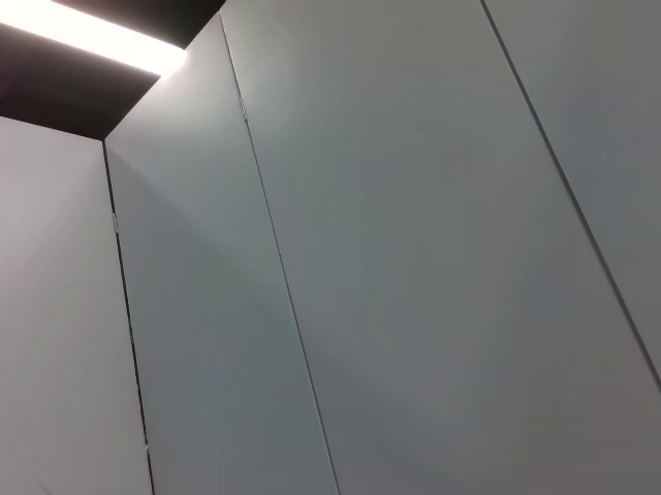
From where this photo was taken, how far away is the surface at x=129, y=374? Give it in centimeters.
104.7 cm from the camera.

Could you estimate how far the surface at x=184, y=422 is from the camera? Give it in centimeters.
Roughly 95.3 cm from the viewpoint.

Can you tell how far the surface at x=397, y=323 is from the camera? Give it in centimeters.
Close to 67.6 cm.

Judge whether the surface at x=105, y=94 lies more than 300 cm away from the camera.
Nope

